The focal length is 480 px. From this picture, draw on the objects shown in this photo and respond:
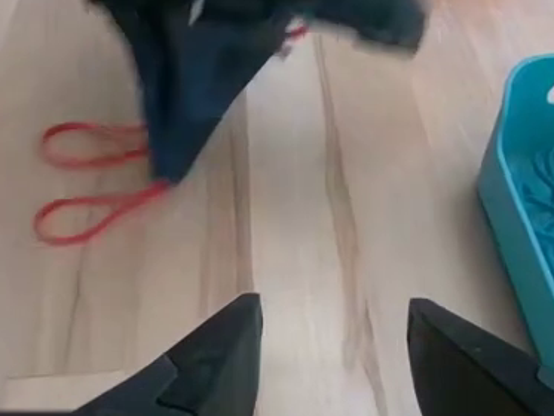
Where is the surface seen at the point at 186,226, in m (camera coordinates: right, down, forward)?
(-0.041, 0.009, 0.218)

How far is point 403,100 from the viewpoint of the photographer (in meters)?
0.27

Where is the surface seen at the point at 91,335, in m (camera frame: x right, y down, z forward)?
(-0.073, 0.050, 0.189)

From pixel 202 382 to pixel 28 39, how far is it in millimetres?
289

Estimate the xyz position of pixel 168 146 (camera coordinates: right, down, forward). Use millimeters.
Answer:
(-47, -26, 211)

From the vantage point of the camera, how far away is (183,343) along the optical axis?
7.7 centimetres

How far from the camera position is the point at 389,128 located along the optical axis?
0.26m

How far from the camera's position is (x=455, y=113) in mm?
265

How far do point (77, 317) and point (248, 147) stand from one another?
11.2 centimetres

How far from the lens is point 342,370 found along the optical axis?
0.599 feet

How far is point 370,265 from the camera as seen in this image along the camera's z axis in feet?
0.69

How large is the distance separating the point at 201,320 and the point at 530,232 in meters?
0.13

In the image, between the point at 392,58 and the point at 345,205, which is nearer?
the point at 345,205

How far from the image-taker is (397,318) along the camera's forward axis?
0.641ft

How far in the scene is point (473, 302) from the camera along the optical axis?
0.20m

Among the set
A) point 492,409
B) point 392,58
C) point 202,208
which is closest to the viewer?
point 492,409

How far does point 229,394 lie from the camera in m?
0.07

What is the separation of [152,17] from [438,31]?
7.67 inches

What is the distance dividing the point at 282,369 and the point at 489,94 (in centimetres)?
19.7

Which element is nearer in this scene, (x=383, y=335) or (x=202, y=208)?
(x=383, y=335)

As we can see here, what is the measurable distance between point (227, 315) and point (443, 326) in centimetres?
4.0

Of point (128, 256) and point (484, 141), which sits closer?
point (128, 256)

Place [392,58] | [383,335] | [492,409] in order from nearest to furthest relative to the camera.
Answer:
[492,409] → [383,335] → [392,58]
